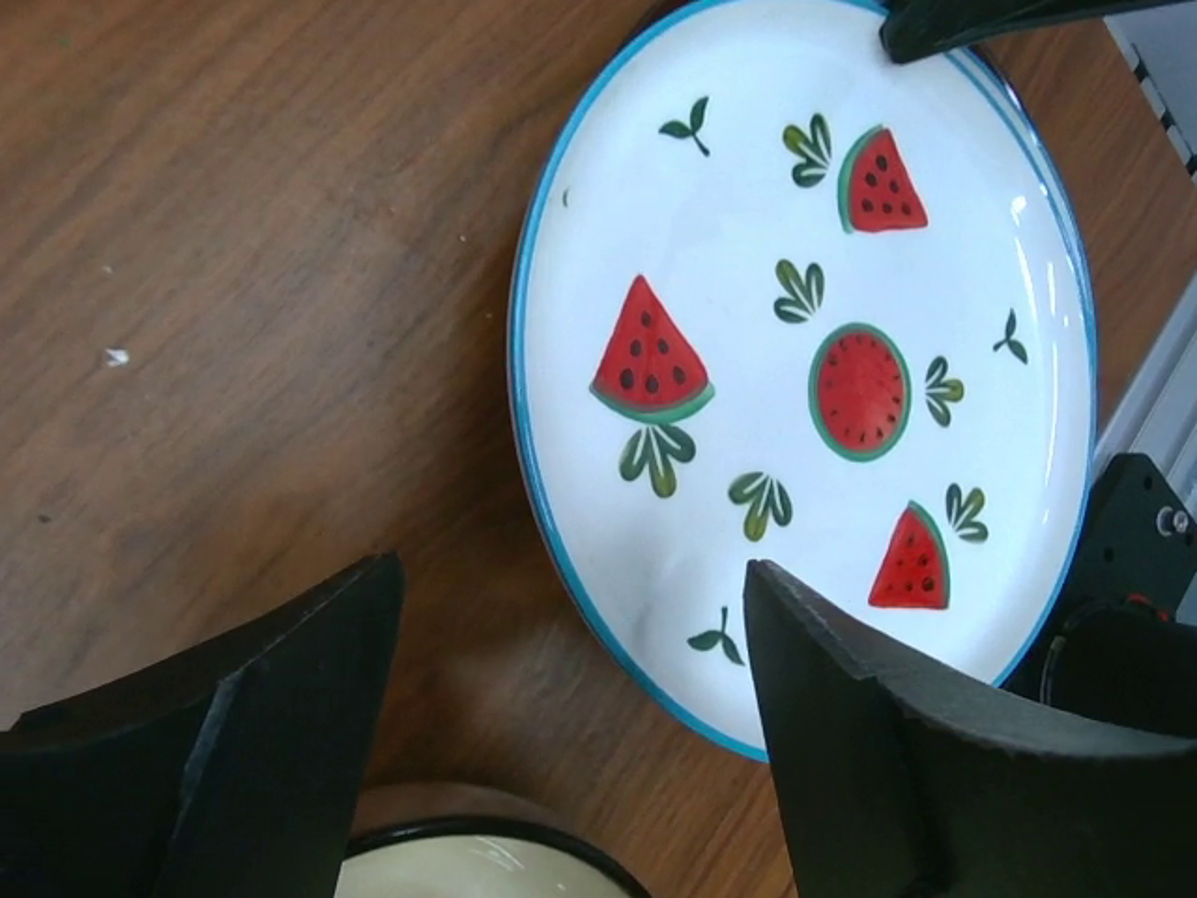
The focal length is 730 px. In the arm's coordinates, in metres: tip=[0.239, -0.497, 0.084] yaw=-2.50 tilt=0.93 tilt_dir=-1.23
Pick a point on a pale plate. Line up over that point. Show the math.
Pale plate: at (676, 191)
Spot straight below the gripper: (490, 545)
Offset right in the picture ≈ 0.035 m
Offset up in the picture ≈ 0.091 m
Picture right, in the arm's axes = (cos(yaw), sin(yaw)) = (cos(-2.50), sin(-2.50)) = (-0.801, -0.598)
Picture up, in the arm's axes = (-sin(yaw), cos(yaw)) = (0.598, -0.801)
Move = offset right · picture right + offset up · picture up = 0.035 · (-0.801, -0.598) + 0.091 · (0.598, -0.801) = (0.026, -0.094) m
Target = tip + move = (0.239, -0.497) + (0.026, -0.094) = (0.265, -0.591) m
Length of the move = √(0.026² + (-0.094)²) = 0.098 m
Lined up already (within 0.02 m)? 0.098 ≥ 0.02, so no
